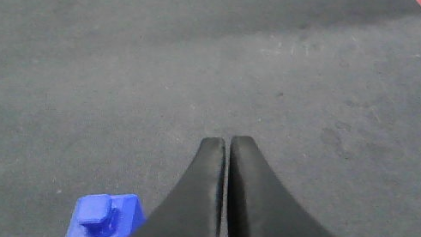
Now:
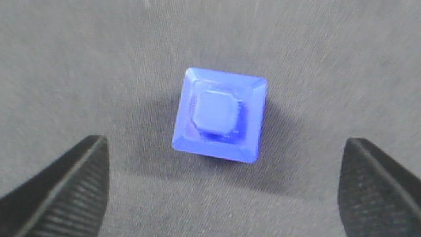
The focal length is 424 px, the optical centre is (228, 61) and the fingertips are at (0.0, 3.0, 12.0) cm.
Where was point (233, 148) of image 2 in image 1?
out of view
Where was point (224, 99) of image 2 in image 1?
[101, 198]
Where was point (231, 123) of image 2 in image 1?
[105, 211]
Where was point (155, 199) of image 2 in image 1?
out of view
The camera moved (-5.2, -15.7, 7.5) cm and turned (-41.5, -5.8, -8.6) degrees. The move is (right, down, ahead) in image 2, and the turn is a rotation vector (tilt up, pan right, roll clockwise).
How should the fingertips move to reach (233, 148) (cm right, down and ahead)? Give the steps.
Match in image 1: out of view, so can't triangulate
Depth: about 22.5 cm
Right of the camera = (x - centre x) * depth / focal length = (233 - 228) * 22.5 / 424 = 0.3 cm
Down from the camera = (y - centre y) * depth / focal length = (148 - 61) * 22.5 / 424 = 4.6 cm
Offset = (right, down, depth) - fingertips = (0.3, 4.6, 22.5) - (0.0, 3.0, 12.0) = (0.3, 1.6, 10.5) cm
Between the fingers? no
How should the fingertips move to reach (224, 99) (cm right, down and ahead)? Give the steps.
Match in image 1: (101, 198)
Lens distortion: small
With the camera's turn undone = (101, 198) rotated by (41.5, 5.8, 8.6) degrees = (148, -142)
Disparity in y = -142 - 99 = -241 px
Pixels from centre = -142 - 61 = -203 px
Depth = (focal length * move down - pixels from centre * move ahead) / disparity = (424 * (-15.7) - (-203) * 7.5) / (-241) = (-6656.8 - (-1522.5)) / (-241) = -5134.3 / (-241) = 21.3 cm
Right of the camera = (x - centre x) * depth / focal length = (224 - 228) * 21.3 / 424 = -0.2 cm
Down from the camera = (y - centre y) * depth / focal length = (99 - 61) * 21.3 / 424 = 1.9 cm
Offset = (right, down, depth) - fingertips = (-0.2, 1.9, 21.3) - (0.0, 3.0, 12.0) = (-0.2, -1.1, 9.3) cm
Between the fingers? no
